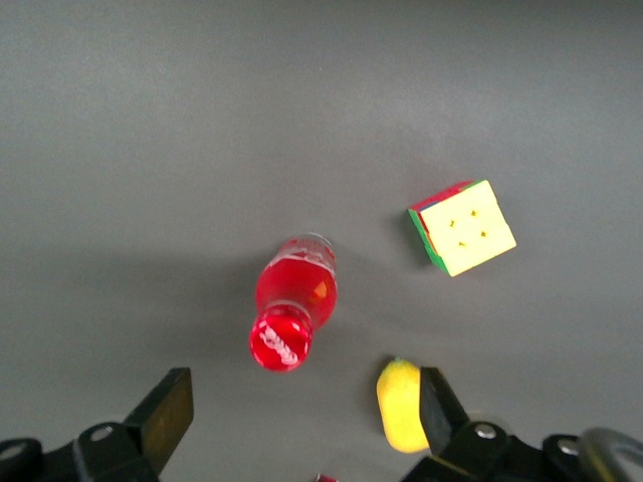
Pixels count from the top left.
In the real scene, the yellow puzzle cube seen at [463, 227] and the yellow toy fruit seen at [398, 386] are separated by fourteen centimetres, point to point.
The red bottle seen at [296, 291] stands eighteen centimetres high.
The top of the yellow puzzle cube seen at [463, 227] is five centimetres above the table.
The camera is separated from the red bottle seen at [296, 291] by twenty-one centimetres.
